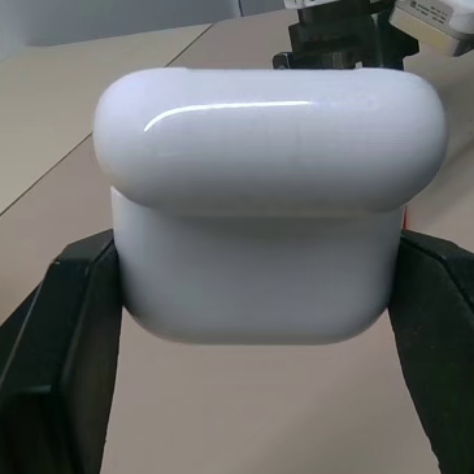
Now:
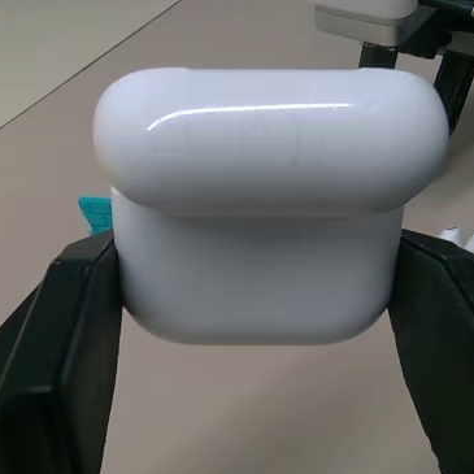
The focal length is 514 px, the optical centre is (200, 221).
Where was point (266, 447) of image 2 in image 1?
[329, 458]
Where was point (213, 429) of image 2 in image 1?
[277, 445]
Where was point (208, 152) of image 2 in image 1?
moved
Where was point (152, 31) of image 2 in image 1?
hidden
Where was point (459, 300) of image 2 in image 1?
on the gripper
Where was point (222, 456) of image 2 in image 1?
[289, 469]
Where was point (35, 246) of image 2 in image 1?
hidden
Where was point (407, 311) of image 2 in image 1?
on the gripper
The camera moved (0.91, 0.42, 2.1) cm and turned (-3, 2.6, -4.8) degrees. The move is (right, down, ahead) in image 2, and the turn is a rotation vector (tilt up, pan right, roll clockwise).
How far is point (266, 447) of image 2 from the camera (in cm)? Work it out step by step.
In image 1: (329, 458)
Lens distortion: small
With the camera's turn undone = (329, 458) rotated by (3, -2.6, 4.8) degrees = (283, 433)
Shift in x = 283 - 266 = 17 px
Pixels from centre = 283 - 200 = 83 px
Depth = (focal length * move right - pixels from centre * move ahead) / shift = (514 * 0.91 - 83 * 2.1) / 17 = (467.74 - 174.3) / 17 = 293.44 / 17 = 17.3 cm
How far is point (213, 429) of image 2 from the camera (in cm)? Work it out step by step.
In image 1: (277, 445)
Lens distortion: small
With the camera's turn undone = (277, 445) rotated by (3, -2.6, 4.8) degrees = (235, 417)
Shift in x = 235 - 213 = 22 px
Pixels from centre = 235 - 200 = 35 px
Depth = (focal length * move right - pixels from centre * move ahead) / shift = (514 * 0.91 - 35 * 2.1) / 22 = (467.74 - 73.5) / 22 = 394.24 / 22 = 17.9 cm
